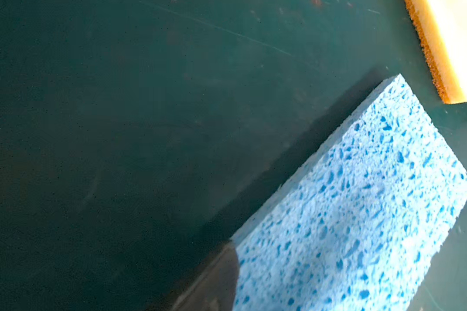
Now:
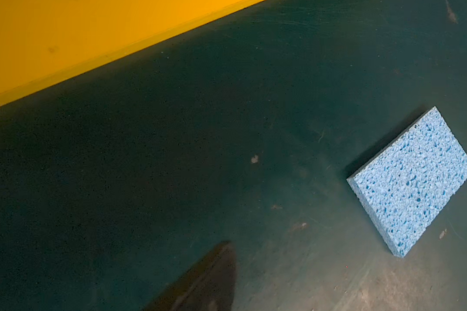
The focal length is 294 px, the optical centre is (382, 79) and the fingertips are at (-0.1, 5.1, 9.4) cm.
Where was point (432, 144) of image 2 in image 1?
[397, 154]
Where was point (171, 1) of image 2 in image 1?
out of view
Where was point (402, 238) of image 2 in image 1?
out of view
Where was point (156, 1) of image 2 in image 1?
out of view
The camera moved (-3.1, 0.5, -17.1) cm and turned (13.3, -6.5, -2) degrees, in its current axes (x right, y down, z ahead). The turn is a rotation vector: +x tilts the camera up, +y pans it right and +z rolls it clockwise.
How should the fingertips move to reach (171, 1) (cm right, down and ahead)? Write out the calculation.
Same point in image 1: out of view, so can't triangulate
Depth by eye ~ 23.2 cm
Right of the camera ~ -16.7 cm
Down from the camera ~ -5.8 cm
Offset = (right, down, depth) - fingertips = (-16.7, -5.8, 23.2) - (-0.1, 5.1, 9.4) = (-16.6, -10.9, 13.8) cm
If I closed now, would that point be between the fingertips? no
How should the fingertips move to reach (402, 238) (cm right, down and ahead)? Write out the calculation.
Same point in image 1: out of view, so can't triangulate
Depth by eye ~ 25.1 cm
Right of the camera ~ 1.7 cm
Down from the camera ~ 12.5 cm
Offset = (right, down, depth) - fingertips = (1.7, 12.5, 25.1) - (-0.1, 5.1, 9.4) = (1.8, 7.4, 15.7) cm
If I closed now, would that point be between the fingertips? no
